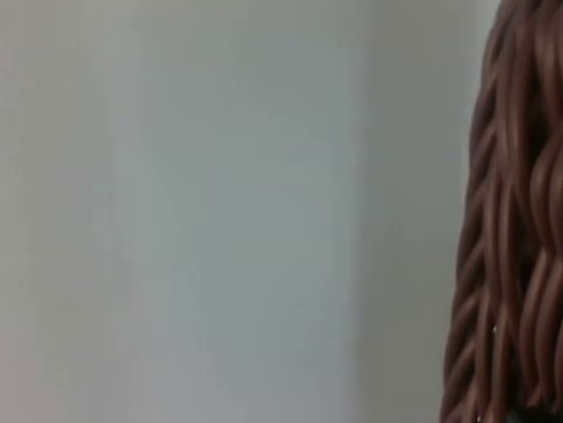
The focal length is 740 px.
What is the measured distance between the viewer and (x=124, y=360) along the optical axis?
266 mm

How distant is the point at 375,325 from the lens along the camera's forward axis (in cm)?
31.4

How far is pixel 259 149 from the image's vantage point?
276 millimetres

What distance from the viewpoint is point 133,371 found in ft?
0.881

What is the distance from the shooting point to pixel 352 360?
31.1 centimetres

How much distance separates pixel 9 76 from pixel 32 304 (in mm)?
74

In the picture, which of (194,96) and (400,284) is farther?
(400,284)

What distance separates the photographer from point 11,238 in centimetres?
24.3

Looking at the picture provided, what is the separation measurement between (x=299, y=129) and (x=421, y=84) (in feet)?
0.193

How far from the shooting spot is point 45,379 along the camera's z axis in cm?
25.5

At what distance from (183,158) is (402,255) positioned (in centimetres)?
10.7

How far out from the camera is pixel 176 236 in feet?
0.877

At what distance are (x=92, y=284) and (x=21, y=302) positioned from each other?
0.077ft

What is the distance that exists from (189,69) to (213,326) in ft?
0.310

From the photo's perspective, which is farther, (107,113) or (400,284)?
(400,284)

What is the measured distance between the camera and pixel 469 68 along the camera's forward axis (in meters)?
0.313

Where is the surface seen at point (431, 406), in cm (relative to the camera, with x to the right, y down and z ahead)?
(6.9, 8.9, 33.6)

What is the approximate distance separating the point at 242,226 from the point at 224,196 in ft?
0.044

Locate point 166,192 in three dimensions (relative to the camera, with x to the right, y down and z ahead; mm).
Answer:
(-40, -7, 263)

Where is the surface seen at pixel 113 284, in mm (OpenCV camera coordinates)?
(-59, 25, 260)

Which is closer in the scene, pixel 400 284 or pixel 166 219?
pixel 166 219
